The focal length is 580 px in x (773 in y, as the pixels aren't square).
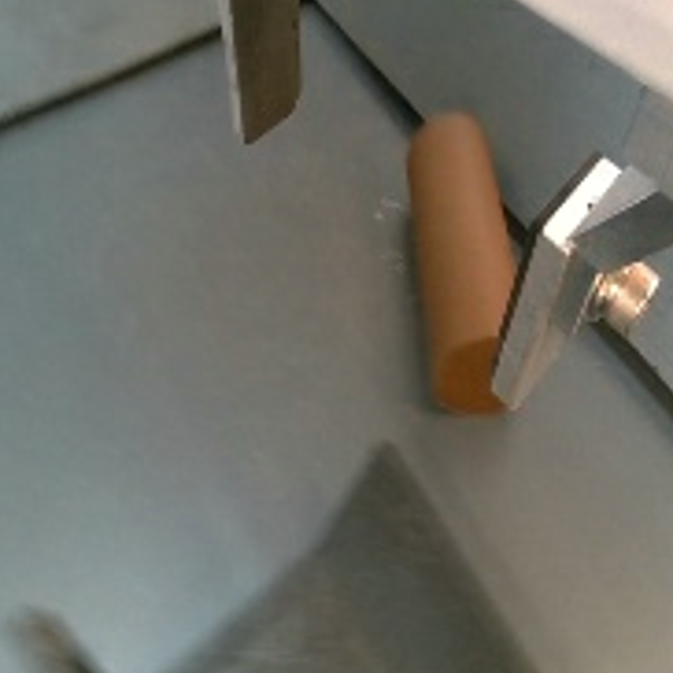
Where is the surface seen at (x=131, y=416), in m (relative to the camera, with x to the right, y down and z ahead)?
(-0.084, 0.024, 0.237)

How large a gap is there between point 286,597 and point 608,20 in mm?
167

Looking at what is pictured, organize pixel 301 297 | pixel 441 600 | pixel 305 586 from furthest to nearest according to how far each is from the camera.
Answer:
1. pixel 301 297
2. pixel 305 586
3. pixel 441 600

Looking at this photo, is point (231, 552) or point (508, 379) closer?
point (508, 379)

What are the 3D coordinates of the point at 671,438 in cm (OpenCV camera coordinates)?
(13.8, 3.1, 23.6)

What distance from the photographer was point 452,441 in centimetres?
23.4

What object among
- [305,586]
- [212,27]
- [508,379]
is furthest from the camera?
[212,27]

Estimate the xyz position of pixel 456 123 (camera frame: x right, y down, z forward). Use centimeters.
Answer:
(5.6, -7.4, 26.8)

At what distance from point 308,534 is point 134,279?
12.7cm

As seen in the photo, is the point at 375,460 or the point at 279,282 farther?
the point at 279,282

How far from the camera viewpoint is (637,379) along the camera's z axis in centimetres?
25.0

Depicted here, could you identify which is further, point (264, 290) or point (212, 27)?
point (212, 27)

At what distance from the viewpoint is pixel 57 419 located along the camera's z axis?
0.235 meters

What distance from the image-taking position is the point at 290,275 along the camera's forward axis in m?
0.275

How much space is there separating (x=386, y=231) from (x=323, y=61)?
0.116 meters

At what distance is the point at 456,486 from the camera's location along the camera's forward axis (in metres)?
0.225

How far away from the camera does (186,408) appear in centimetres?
23.9

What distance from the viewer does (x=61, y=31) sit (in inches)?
12.72

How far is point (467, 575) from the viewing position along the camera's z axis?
171 millimetres

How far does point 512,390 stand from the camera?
0.129 metres

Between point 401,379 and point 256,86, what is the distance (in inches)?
4.99

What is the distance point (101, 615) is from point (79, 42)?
9.63 inches

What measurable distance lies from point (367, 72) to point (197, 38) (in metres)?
0.107
